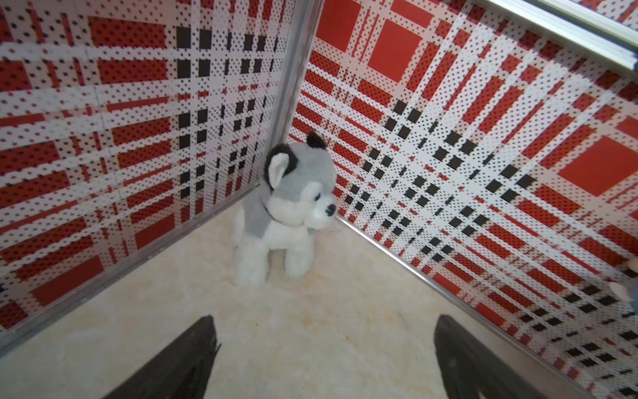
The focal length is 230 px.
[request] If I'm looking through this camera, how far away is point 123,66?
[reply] 9.5 in
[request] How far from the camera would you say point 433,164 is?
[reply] 17.7 in
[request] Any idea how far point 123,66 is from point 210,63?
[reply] 4.3 in
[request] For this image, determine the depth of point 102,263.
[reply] 13.9 in
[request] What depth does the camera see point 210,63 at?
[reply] 12.8 in
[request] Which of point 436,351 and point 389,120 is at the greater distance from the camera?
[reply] Point 389,120
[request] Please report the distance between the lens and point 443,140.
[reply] 16.6 in
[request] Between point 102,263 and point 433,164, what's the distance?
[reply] 23.1 in
